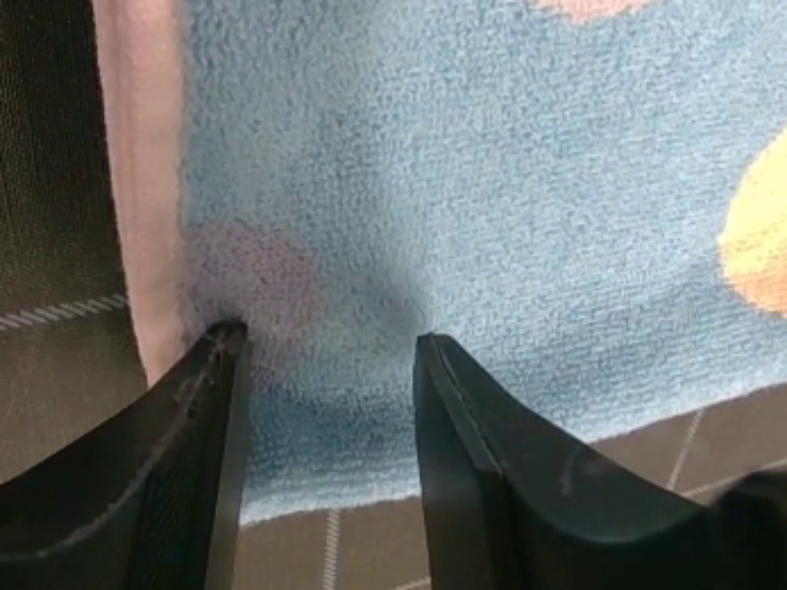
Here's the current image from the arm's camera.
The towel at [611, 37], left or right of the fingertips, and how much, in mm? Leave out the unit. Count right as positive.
+44
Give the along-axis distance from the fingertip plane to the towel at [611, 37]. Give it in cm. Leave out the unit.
3.0
